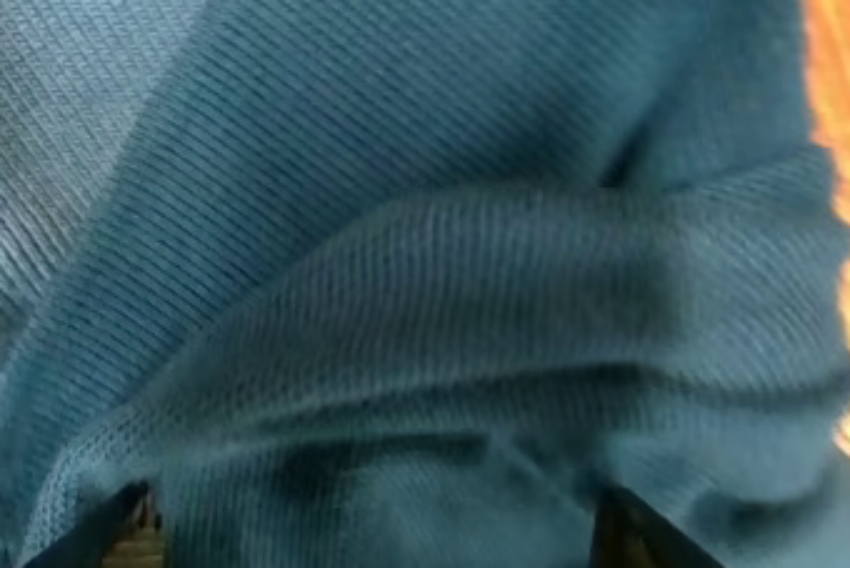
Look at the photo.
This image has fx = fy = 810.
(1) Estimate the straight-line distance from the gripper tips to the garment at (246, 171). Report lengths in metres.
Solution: Estimated at 0.045 m.
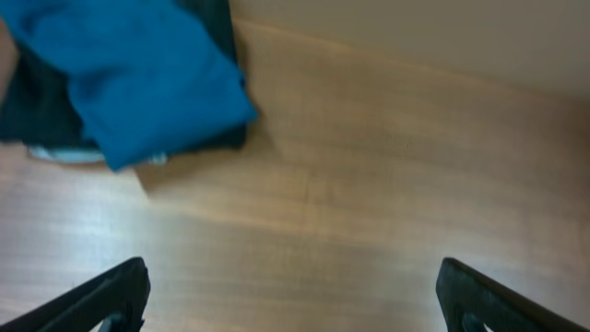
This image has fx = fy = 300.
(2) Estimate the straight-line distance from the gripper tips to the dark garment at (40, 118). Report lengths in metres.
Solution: Estimated at 0.393 m.
